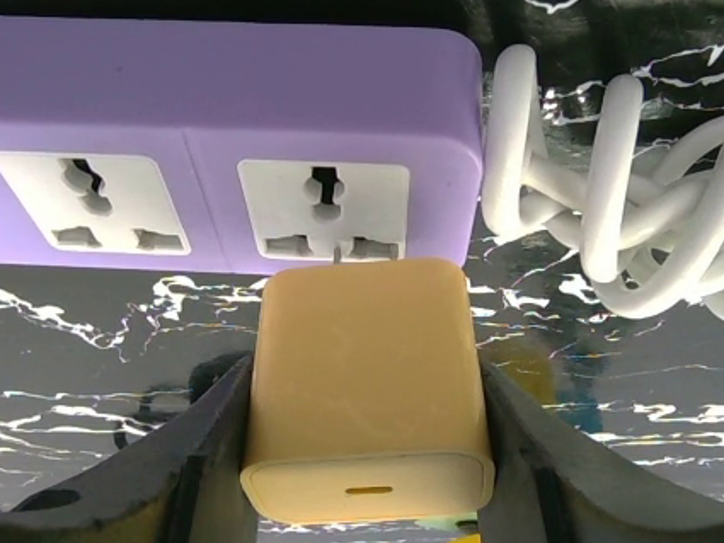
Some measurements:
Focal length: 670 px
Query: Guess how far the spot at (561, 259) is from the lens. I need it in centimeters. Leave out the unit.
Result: 21.7
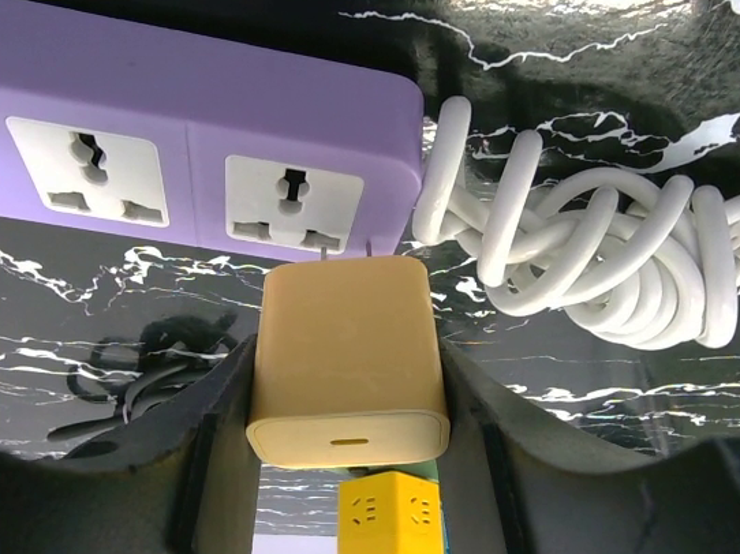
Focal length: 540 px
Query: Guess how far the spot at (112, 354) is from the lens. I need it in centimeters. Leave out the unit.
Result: 30.1
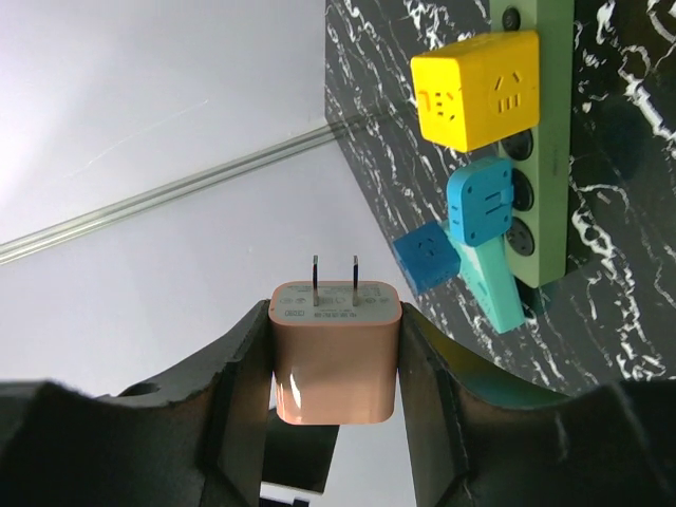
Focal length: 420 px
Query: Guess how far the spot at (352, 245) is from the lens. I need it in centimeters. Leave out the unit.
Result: 93.2
